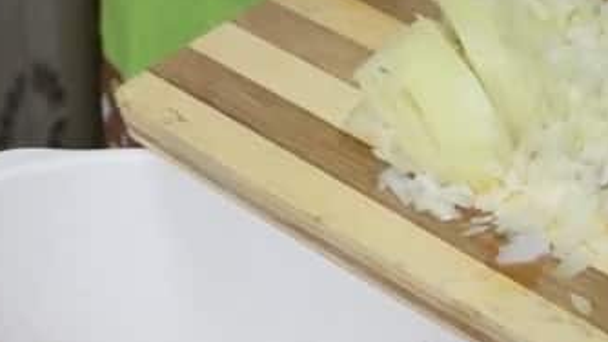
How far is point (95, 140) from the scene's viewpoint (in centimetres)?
155

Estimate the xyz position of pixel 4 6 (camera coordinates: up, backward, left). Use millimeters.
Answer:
(132, -1415, 241)

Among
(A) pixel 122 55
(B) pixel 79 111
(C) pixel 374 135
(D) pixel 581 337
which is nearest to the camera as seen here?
(D) pixel 581 337

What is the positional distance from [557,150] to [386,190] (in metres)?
0.06

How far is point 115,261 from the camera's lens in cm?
69

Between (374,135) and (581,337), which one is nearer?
(581,337)

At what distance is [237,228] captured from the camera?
0.68 meters

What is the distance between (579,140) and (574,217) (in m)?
0.04

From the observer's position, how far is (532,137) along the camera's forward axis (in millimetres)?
610

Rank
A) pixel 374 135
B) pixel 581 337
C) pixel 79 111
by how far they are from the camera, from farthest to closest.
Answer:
pixel 79 111, pixel 374 135, pixel 581 337

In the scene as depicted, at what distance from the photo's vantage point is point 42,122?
1506 millimetres

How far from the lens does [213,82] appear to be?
66 centimetres

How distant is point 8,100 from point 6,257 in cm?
80

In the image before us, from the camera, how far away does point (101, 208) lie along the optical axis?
687mm

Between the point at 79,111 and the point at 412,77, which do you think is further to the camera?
the point at 79,111

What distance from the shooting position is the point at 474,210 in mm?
599

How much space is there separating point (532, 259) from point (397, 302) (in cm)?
6

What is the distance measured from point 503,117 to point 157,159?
14cm

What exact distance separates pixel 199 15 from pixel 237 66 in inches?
10.7

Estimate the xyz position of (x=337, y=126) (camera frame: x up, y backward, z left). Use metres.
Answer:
(0.02, -0.64, -0.01)

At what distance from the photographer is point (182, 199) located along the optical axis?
682 millimetres

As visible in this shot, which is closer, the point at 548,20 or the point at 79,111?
the point at 548,20

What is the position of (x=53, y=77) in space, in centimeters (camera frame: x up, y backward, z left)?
(8, -150, 21)
